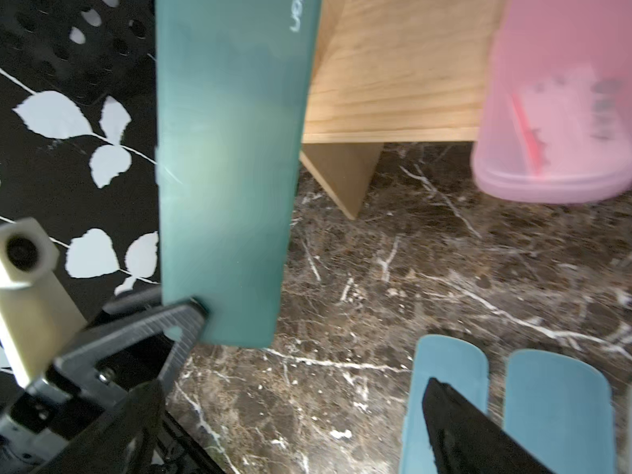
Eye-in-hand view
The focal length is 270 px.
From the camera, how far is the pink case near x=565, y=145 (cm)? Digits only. 14.8
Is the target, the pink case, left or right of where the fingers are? right
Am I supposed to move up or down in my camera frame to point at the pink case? up
